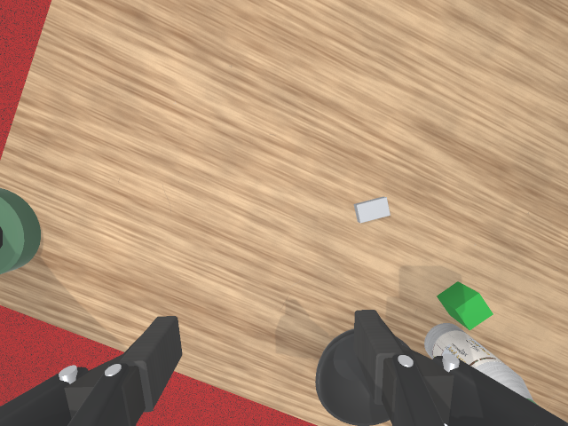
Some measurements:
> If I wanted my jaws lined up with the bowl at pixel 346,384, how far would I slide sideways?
Right 8.1 centimeters.
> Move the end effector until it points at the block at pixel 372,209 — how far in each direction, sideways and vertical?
Right 10.0 centimeters and up 3.4 centimeters.
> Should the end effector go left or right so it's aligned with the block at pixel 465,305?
Right.
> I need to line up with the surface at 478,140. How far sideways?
Right 21.5 centimeters.
